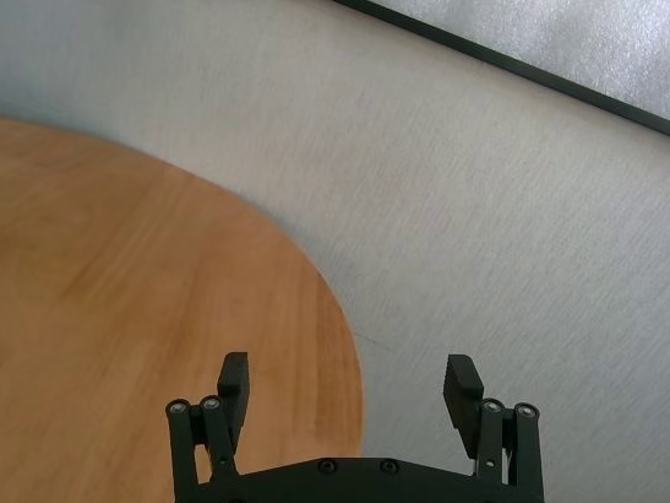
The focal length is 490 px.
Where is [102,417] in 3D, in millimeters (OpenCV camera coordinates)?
(-135, 97, 276)

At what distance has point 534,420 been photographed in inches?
5.42

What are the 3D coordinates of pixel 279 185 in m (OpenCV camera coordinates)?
(-0.066, -0.078, 0.571)

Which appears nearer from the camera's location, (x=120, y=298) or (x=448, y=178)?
(x=120, y=298)

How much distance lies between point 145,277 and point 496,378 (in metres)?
0.444

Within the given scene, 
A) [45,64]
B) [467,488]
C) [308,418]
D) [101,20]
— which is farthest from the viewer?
[45,64]

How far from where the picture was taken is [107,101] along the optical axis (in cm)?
57.4

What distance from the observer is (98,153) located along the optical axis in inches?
21.44

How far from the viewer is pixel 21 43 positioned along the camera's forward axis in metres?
0.566

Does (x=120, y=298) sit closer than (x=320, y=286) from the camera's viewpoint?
Yes

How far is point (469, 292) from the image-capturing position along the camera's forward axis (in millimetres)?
574

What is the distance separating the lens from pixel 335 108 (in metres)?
0.518

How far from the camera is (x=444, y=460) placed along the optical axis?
68.8 cm

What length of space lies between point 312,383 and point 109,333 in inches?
5.88

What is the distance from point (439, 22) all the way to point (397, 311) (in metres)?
0.328

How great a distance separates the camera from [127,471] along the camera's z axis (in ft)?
0.839

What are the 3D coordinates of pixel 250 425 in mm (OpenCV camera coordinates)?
(-54, 111, 310)

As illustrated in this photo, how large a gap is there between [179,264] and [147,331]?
9.3cm

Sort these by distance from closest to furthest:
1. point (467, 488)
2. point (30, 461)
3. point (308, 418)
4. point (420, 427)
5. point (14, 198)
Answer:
point (467, 488), point (30, 461), point (308, 418), point (14, 198), point (420, 427)

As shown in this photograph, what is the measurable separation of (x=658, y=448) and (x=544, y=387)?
156 millimetres

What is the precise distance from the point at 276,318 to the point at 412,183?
0.226 meters

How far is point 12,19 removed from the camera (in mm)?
556

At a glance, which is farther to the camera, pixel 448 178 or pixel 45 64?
pixel 45 64
